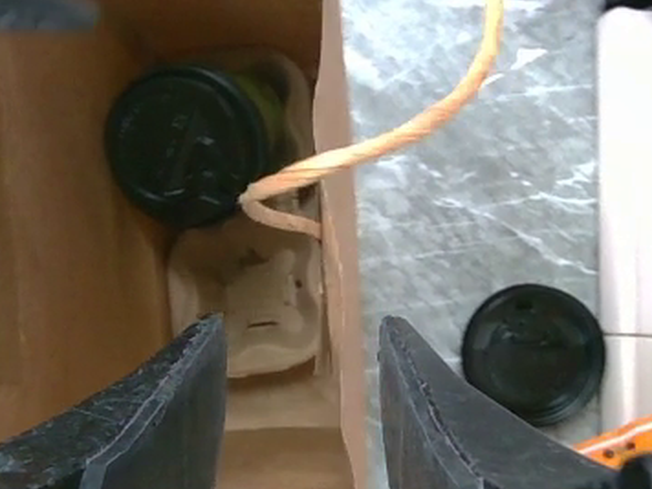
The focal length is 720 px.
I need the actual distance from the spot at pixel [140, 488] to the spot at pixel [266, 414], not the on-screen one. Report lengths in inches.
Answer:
15.7 in.
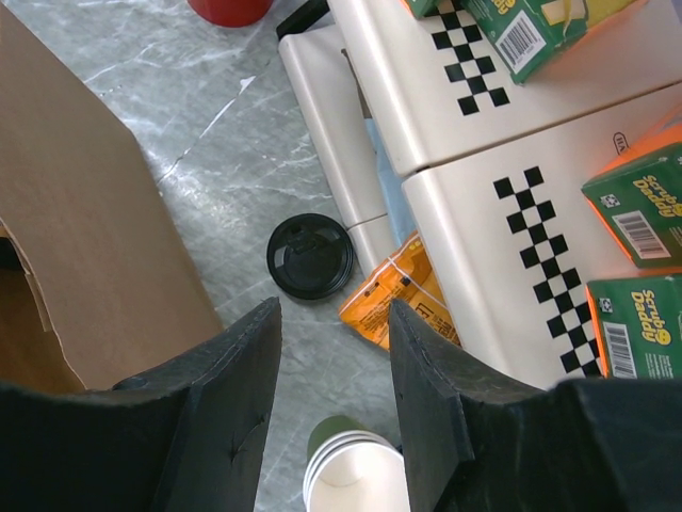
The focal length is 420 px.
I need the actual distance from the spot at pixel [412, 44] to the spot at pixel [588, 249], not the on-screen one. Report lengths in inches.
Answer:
7.2 in.
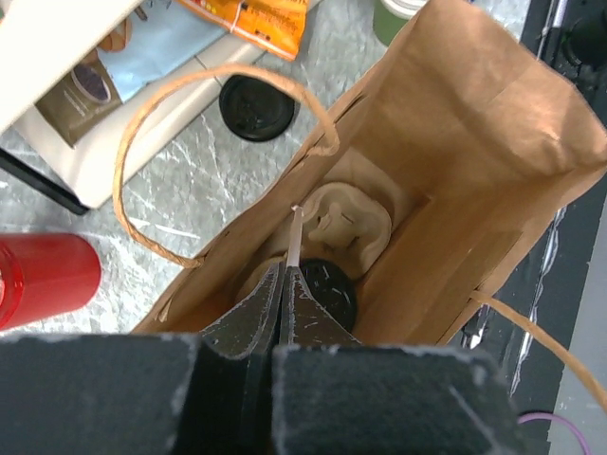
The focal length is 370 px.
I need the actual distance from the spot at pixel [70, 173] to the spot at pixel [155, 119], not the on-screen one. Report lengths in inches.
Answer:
5.0 in.
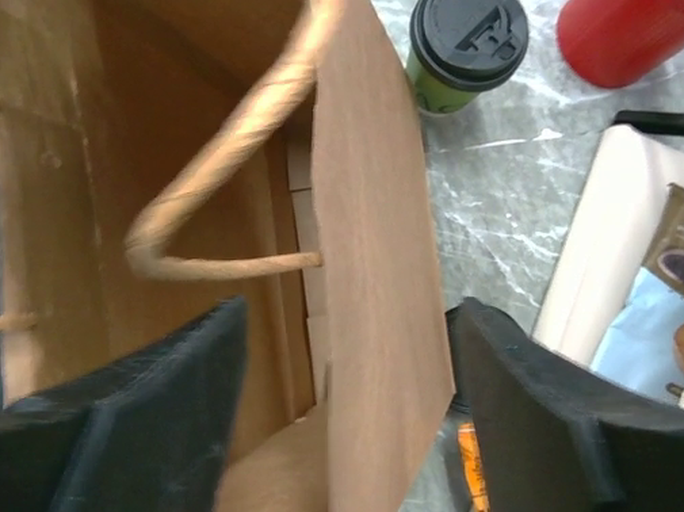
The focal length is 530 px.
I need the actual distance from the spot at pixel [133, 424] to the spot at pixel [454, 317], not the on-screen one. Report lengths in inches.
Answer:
15.6 in.
